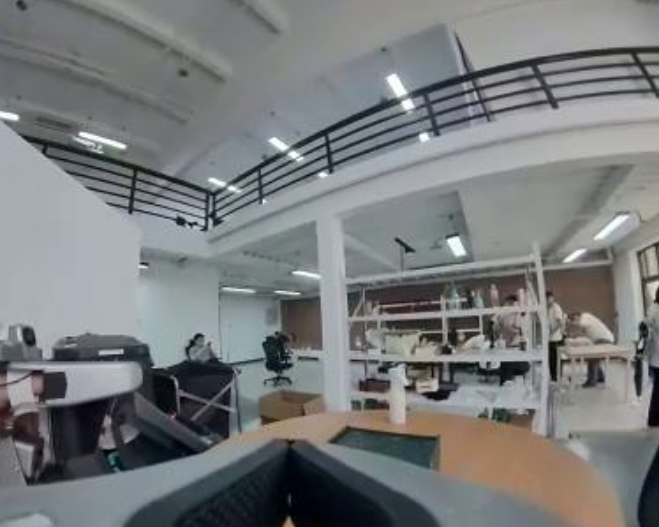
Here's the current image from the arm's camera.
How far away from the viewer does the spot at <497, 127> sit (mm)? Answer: about 2198 millimeters
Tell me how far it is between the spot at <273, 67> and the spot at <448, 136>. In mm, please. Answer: about 3531 millimeters
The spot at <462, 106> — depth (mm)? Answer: about 2659 millimeters
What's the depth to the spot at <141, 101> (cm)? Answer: about 440.1 centimeters
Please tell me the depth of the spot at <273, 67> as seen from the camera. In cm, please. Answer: about 422.7 centimeters
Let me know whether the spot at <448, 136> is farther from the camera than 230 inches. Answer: no
